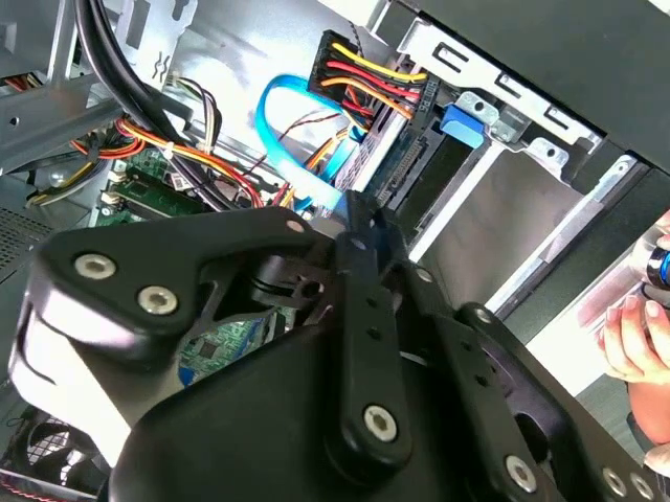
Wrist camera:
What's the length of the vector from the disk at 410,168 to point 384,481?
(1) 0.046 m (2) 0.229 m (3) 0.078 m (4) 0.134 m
(4) 0.134 m

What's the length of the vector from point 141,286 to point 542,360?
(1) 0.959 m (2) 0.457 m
(2) 0.457 m

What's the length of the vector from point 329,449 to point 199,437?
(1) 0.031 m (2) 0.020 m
(2) 0.020 m

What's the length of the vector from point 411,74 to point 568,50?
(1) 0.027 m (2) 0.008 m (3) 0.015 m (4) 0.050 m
(4) 0.050 m

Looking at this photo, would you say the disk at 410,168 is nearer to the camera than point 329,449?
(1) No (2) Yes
(1) No

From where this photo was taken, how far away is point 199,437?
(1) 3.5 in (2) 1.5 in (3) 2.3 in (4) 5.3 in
(3) 2.3 in

